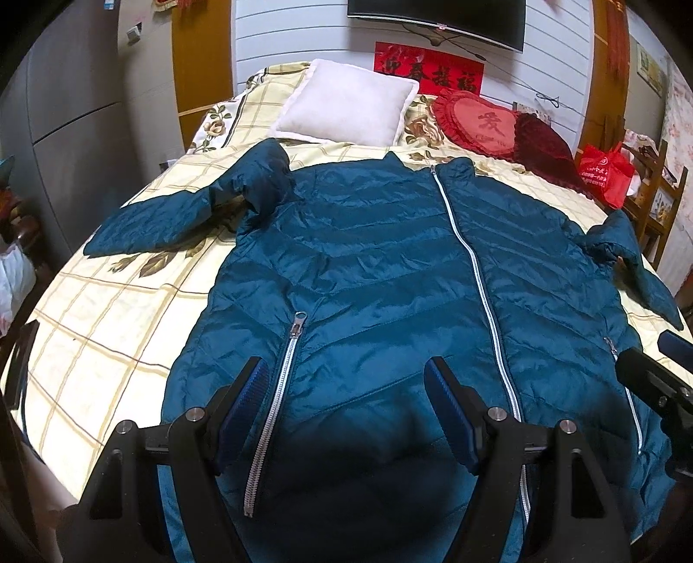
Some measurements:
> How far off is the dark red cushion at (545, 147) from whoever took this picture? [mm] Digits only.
837
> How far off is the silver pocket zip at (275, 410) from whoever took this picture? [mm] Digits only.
163
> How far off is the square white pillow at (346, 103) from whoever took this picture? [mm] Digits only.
662
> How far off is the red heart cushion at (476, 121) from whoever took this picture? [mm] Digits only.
842
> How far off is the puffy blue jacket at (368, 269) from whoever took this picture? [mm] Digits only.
259
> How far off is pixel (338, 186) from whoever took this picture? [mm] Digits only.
397
